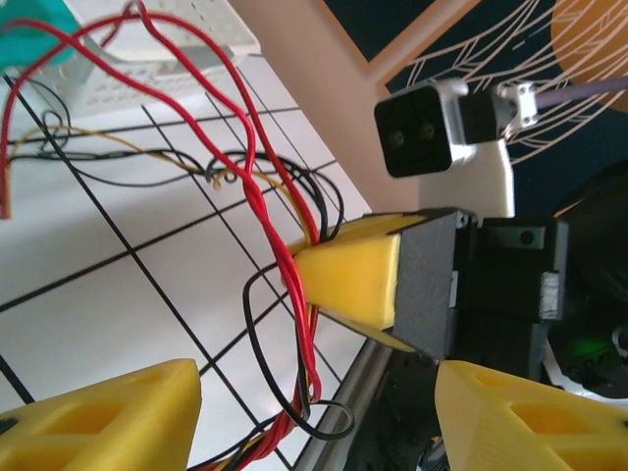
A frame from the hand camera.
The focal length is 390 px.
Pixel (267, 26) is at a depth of 64.5 cm.
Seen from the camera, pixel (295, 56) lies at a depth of 64.3 cm.
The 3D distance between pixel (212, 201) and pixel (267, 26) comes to 42.5 cm.
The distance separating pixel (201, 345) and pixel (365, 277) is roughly 19.0 cm.
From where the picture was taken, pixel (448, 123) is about 17.5 cm away.
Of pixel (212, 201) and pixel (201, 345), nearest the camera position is pixel (201, 345).
